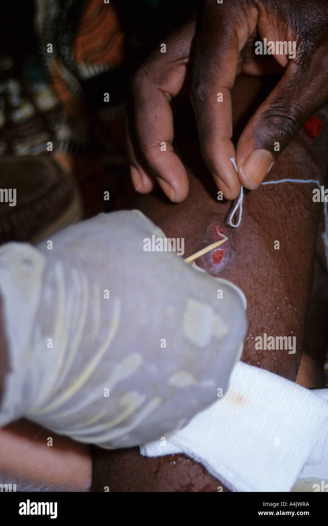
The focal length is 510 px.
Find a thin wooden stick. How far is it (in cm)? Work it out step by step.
Location: (205, 250)
Edge pixels: (185, 262), (227, 237)
Size in the image = √((227 − 185)² + (262 − 237)²) = 49 px
Real size ≈ 2.2 cm
Distance from the camera = focal length × real size ÷ size in the image = 510 × 2.2 ÷ 49 = 22.9 cm
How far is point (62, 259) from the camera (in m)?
0.185
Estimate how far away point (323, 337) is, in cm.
33.7
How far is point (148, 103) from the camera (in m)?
0.298
